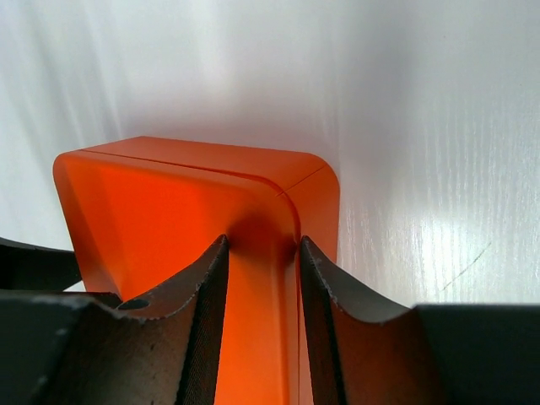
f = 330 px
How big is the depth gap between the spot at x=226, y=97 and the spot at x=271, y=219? Around 6.8 cm, I think.
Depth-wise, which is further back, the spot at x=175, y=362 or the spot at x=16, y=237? The spot at x=16, y=237 is the more distant one.
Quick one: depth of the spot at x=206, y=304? It's 8.9 cm away.
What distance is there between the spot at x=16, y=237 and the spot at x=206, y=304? I get 50.2 cm.
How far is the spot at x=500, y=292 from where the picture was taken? Its depth is about 15.8 cm.
